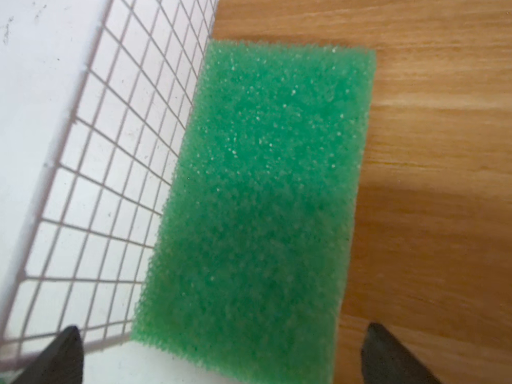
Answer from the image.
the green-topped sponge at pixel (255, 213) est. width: 66 mm.
